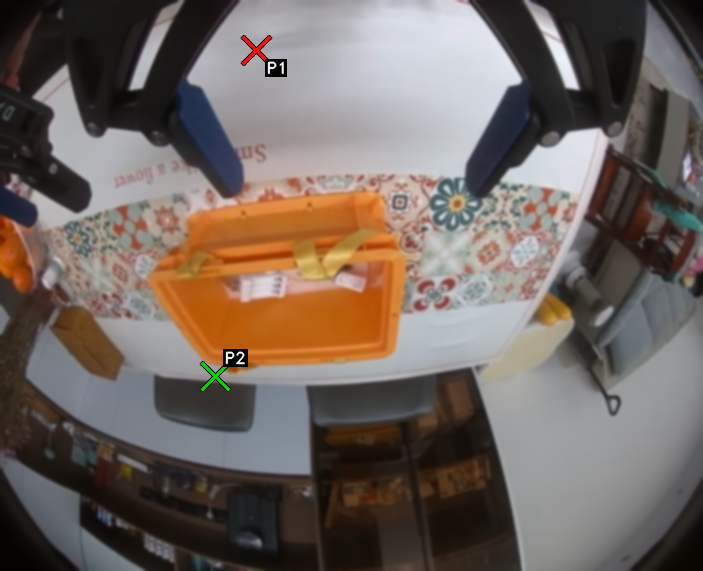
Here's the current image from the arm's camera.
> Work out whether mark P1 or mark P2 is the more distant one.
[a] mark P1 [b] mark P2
b
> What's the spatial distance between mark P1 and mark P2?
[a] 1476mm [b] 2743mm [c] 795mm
c
